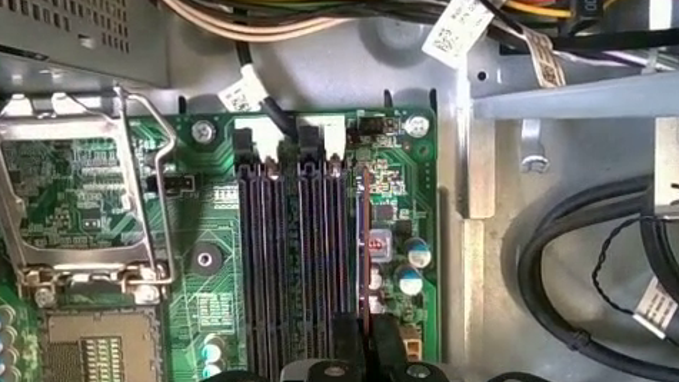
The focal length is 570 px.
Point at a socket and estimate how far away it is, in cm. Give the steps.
Position in the image: (102, 362)
Edges: (50, 369), (160, 363)
Size in pixels = sqrt((160 - 50)**2 + (369 - 363)**2) = 110 px
Real size ~ 3.8 cm
Depth = focal length * real size / size in pixels = 570 * 3.8 / 110 = 19.7 cm
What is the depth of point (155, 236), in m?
0.189
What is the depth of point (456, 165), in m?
0.200
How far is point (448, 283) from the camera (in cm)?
20.7
